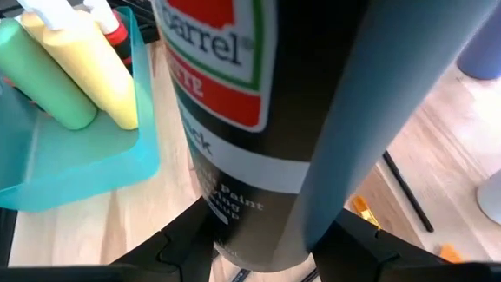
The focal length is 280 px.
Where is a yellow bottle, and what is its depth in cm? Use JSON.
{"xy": [72, 39], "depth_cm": 25.3}
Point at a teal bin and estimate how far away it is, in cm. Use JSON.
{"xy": [43, 165], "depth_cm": 36.1}
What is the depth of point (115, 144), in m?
0.358
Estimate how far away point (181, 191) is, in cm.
30.9
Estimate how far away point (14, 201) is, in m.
0.288
